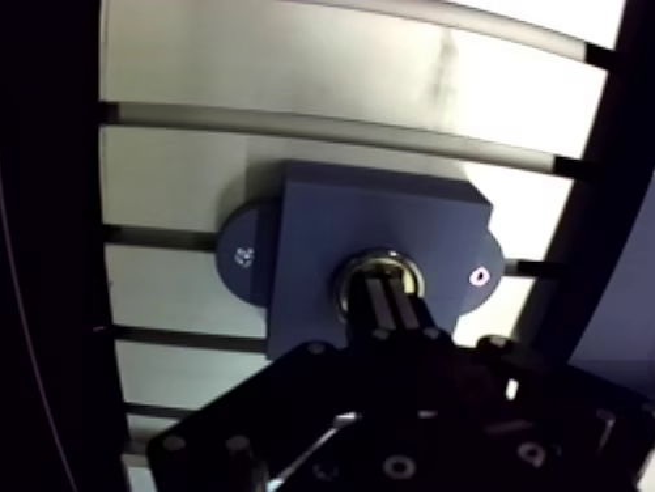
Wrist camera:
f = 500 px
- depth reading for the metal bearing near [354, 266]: 6.9 inches.
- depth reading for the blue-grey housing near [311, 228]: 6.7 inches.
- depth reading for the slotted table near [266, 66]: 6.5 inches.
